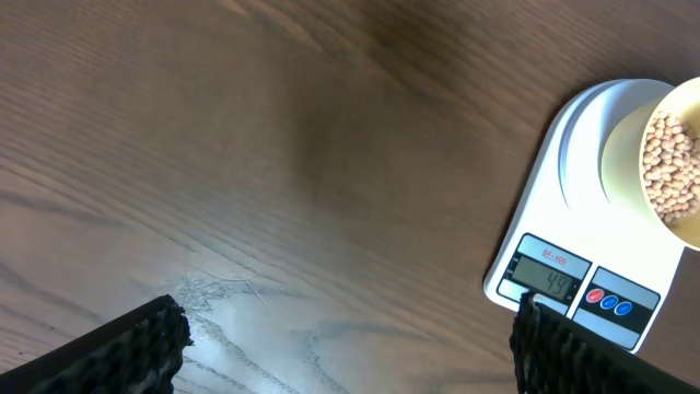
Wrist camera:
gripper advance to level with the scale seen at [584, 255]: 16.6 cm
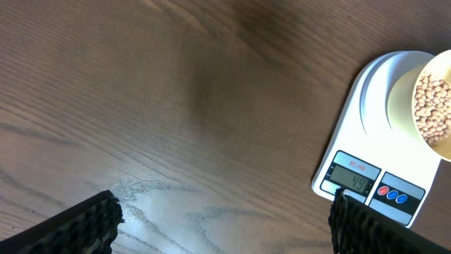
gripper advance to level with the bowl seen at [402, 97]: 16.0 cm
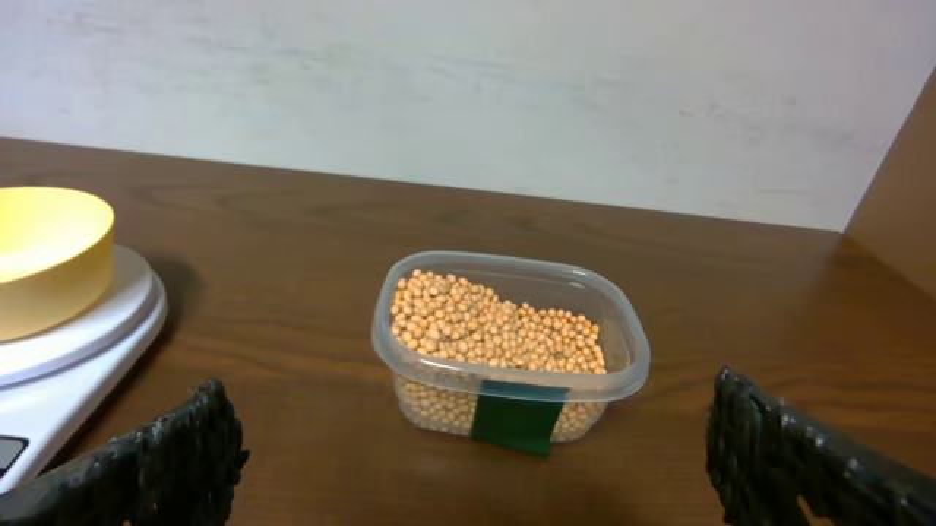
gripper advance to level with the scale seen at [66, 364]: 14.6 cm
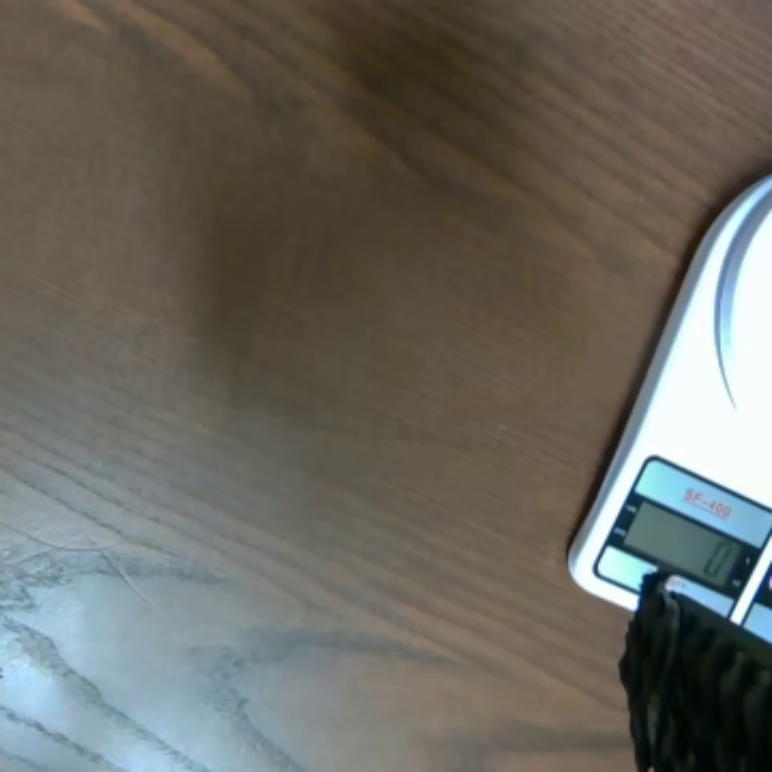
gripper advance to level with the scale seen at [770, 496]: 16.9 cm
